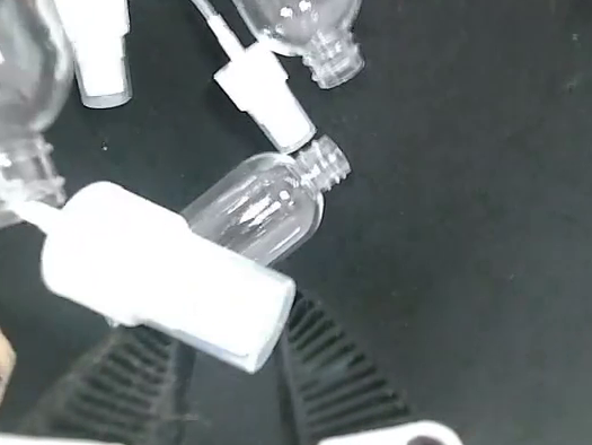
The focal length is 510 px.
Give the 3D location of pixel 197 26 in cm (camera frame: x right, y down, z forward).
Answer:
(-3.9, -7.7, 19.9)

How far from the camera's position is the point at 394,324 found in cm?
27.3

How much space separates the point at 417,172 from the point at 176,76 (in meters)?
0.120

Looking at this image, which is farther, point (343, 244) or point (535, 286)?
point (535, 286)

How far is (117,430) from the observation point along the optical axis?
0.083 m

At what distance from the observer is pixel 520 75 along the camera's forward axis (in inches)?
9.59

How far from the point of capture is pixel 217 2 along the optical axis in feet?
0.648

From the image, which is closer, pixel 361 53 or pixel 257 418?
pixel 361 53

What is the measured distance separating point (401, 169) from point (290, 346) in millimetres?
155

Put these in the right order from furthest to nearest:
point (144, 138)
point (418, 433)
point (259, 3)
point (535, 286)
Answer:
point (535, 286), point (144, 138), point (259, 3), point (418, 433)

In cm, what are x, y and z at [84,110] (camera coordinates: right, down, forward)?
(-8.4, -4.4, 19.8)

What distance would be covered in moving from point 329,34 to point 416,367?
18.6 cm

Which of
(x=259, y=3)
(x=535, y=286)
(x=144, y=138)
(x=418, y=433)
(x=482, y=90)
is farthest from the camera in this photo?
(x=535, y=286)

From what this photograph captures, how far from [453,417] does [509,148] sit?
15.9cm

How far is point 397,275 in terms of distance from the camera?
0.864 feet

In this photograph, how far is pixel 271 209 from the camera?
200mm

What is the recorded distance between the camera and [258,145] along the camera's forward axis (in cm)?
22.1

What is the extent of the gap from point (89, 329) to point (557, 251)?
243mm

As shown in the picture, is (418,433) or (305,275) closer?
(418,433)

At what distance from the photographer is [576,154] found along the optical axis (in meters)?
0.267

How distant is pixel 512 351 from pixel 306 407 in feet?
0.810

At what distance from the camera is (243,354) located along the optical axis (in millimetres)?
108

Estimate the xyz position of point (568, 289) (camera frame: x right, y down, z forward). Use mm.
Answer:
(152, 37, 297)
